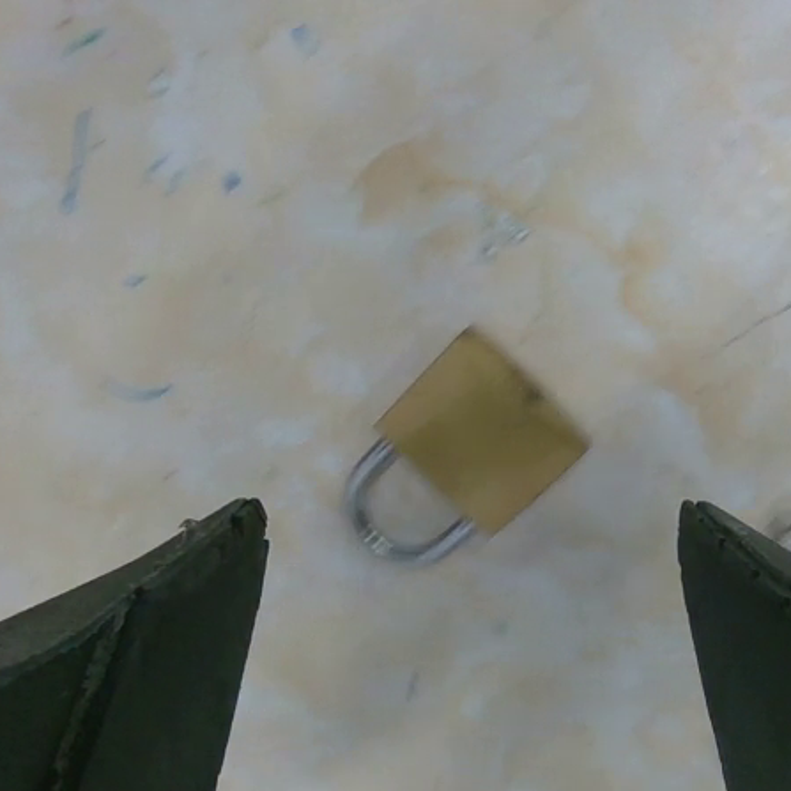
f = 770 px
How far must the jaws travel forward to reach the level of the brass padlock at [471, 425]? I need it in centimeters. Number only.
2.9
